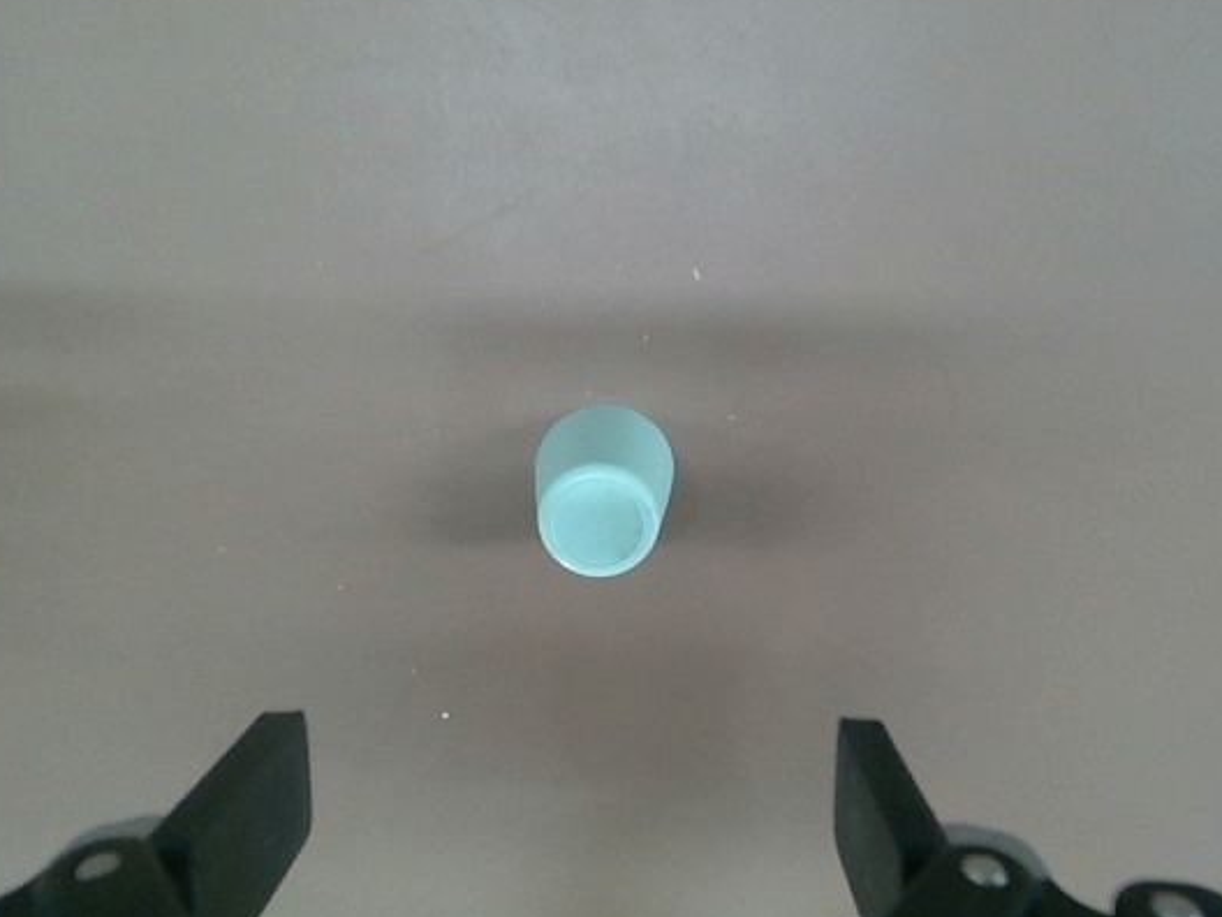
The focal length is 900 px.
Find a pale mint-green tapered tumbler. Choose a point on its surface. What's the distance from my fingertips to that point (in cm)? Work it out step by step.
Where the fingertips would meet: pixel (580, 739), depth ≈ 16.4 cm
Pale mint-green tapered tumbler: pixel (605, 461), depth ≈ 41.6 cm
Forward = object depth - fingertip depth = 41.6 - 16.4 = 25.2 cm
Right of the fingertips ≈ -0.5 cm
Down from the fingertips ≈ -3.7 cm
Straight-line distance = sqrt(forward^2 + right^2 + down^2) = sqrt(25.2^2 + (-0.5)^2 + (-3.7)^2) = 25.5 cm
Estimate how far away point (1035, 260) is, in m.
0.470
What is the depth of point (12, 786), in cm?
54.5
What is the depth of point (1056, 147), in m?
0.456
